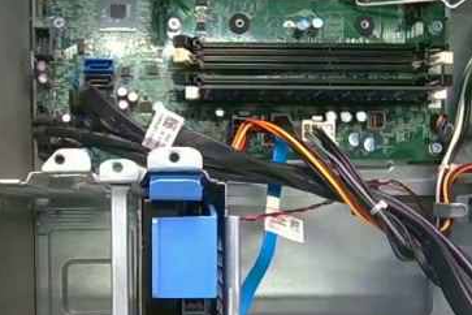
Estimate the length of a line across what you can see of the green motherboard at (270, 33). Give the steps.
Real size ≈ 24.6 cm
Opposite edges: (34, 25), (446, 40)
Size in the image = √((446 - 34)² + (40 - 25)²) = 412 px
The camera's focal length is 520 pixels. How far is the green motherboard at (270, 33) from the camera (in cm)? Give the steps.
Depth = focal length × real size / size in the image = 520 × 24.6 / 412 = 31.0 cm
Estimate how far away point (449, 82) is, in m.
0.29
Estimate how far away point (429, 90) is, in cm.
29.3
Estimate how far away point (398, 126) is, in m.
0.31
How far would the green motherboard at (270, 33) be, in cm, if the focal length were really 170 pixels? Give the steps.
Depth = focal length × real size / size in the image = 170 × 24.6 / 412 = 10.2 cm
